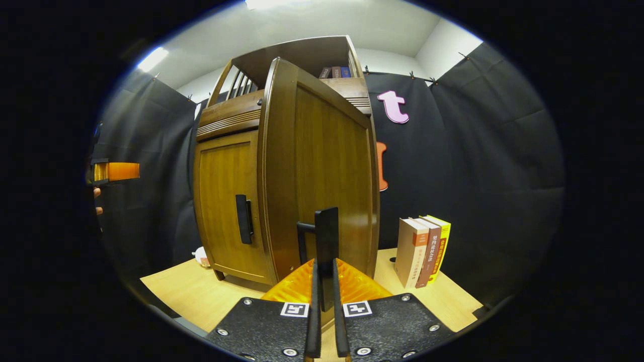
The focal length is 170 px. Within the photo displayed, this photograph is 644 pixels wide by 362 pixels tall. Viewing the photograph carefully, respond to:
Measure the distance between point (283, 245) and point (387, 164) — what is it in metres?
0.88

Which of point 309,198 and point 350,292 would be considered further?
point 309,198

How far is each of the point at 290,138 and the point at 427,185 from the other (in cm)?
97.7

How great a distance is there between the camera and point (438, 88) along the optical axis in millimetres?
810

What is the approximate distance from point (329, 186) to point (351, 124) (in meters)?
0.16

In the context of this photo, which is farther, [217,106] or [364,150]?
[217,106]

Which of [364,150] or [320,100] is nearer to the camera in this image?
[320,100]

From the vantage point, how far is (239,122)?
0.39 m

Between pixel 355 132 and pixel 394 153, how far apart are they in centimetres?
68.4

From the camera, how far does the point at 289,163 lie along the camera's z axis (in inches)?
6.60

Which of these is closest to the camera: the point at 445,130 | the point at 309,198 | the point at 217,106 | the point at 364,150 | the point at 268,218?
the point at 268,218

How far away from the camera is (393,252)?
2.696 ft

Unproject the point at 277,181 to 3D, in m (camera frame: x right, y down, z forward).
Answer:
(-0.044, -0.004, 0.155)

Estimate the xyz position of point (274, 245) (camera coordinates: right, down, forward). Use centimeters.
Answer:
(-4.9, 6.9, 14.7)

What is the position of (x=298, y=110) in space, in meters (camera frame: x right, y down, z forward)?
(-0.030, -0.104, 0.177)

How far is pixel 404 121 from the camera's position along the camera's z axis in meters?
0.88

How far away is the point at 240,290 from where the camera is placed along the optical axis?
0.44 metres

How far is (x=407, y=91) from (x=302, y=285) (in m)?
1.32

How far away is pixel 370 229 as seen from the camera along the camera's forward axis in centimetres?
38.6

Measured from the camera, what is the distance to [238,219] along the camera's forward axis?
38.0 cm

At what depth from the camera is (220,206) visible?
1.384ft

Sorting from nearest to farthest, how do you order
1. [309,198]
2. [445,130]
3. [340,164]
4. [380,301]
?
[380,301], [309,198], [340,164], [445,130]

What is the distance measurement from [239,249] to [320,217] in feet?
1.46
